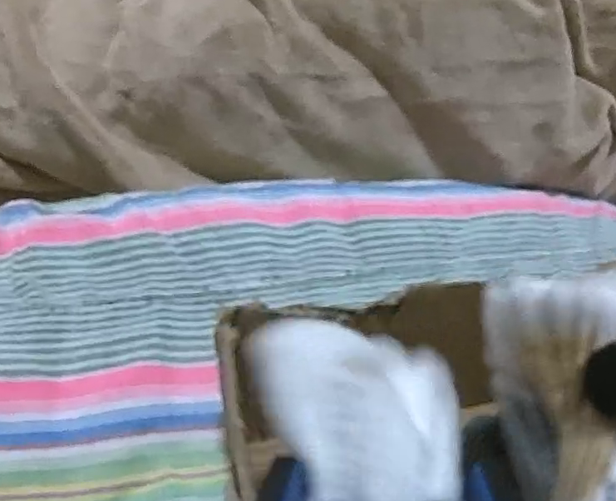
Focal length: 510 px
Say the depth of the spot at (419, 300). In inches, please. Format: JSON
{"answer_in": 6.8}

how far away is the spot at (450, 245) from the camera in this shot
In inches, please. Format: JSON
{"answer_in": 10.9}

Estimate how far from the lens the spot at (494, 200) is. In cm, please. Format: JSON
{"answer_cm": 30.1}

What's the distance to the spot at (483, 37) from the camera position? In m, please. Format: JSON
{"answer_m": 0.283}

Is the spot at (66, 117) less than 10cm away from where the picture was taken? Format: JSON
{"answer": false}

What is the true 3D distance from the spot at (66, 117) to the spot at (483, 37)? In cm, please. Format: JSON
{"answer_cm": 25.1}

